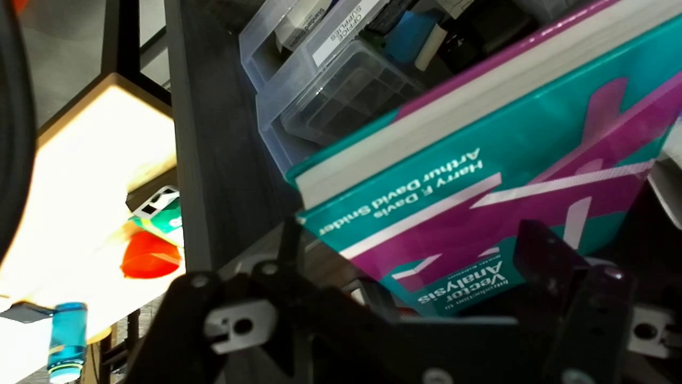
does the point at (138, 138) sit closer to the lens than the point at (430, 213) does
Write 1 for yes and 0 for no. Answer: 0
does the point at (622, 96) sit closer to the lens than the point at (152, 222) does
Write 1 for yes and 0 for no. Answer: 1
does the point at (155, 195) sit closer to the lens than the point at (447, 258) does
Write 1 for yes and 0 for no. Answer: 0
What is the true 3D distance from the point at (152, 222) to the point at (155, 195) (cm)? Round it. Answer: 10 cm
